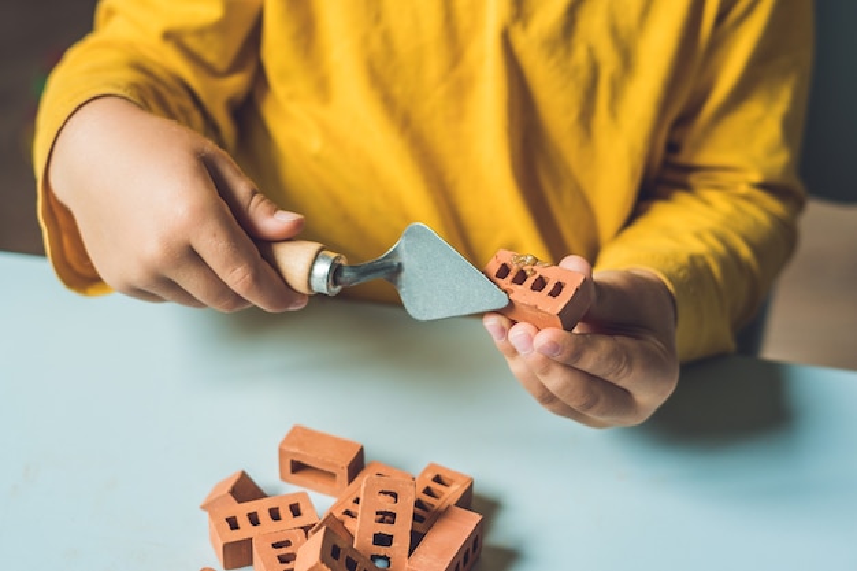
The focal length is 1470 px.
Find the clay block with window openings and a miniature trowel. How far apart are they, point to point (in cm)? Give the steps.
Clay block with window openings: at (538, 290), depth ≈ 49.3 cm
Miniature trowel: at (401, 267), depth ≈ 51.2 cm
Offset in the image plane ≈ 4.7 cm
Depth offset = 51.2 − 49.3 = 1.9 cm
Distance = √(offset in the image plane² + depth offset²) = √(4.7² + 1.9²) = 5.1 cm
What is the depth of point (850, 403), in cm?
57.4
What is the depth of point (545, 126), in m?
0.644
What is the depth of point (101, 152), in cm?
55.5
